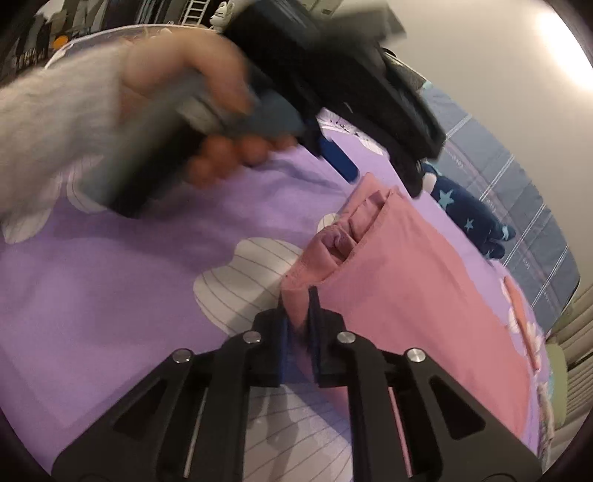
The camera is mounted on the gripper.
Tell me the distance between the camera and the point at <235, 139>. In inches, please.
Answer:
3.6 inches
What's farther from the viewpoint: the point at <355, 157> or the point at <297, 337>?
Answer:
The point at <355, 157>
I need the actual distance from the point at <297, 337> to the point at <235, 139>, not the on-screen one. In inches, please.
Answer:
3.7 inches
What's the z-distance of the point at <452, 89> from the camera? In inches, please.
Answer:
33.1 inches
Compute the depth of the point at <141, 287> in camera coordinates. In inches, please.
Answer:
3.3 inches
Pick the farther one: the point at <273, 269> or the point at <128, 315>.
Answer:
The point at <273, 269>
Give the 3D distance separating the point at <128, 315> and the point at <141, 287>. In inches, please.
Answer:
0.6 inches
